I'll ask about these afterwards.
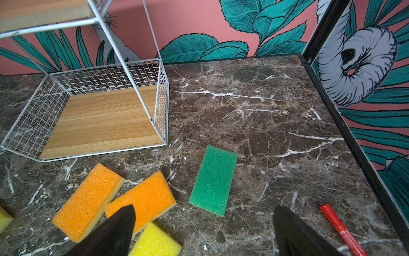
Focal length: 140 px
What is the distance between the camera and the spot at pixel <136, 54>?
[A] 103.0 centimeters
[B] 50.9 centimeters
[B] 50.9 centimeters
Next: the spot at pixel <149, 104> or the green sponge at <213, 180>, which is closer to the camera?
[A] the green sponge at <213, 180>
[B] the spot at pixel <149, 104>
[A] the green sponge at <213, 180>
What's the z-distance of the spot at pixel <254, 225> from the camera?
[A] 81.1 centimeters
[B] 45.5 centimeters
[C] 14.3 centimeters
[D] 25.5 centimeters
[D] 25.5 centimeters
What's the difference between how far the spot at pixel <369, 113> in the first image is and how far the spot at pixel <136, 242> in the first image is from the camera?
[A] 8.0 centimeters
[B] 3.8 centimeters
[A] 8.0 centimeters
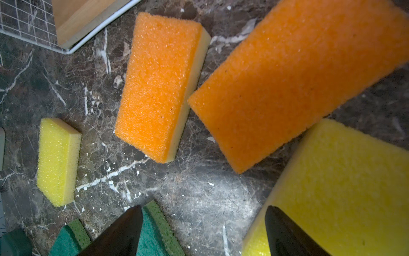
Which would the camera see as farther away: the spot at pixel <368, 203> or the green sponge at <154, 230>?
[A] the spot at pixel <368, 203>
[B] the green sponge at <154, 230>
[B] the green sponge at <154, 230>
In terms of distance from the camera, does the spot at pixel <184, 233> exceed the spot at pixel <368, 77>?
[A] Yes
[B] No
[A] Yes
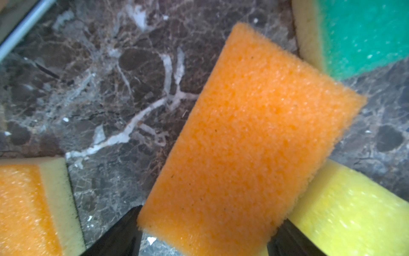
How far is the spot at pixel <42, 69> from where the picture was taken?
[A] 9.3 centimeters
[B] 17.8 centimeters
[A] 9.3 centimeters
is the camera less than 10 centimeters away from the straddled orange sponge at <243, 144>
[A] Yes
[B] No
[A] Yes
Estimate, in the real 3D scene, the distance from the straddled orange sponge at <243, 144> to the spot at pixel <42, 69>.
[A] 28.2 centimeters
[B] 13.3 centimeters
[B] 13.3 centimeters
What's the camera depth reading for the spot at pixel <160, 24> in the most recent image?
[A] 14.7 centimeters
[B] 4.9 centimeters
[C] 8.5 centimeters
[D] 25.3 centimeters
[C] 8.5 centimeters
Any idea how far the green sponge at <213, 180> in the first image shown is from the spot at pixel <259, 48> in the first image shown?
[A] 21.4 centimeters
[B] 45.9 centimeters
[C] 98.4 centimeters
[B] 45.9 centimeters
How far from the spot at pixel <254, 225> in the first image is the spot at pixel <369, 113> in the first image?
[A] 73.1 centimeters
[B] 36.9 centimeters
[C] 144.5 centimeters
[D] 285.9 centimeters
[B] 36.9 centimeters
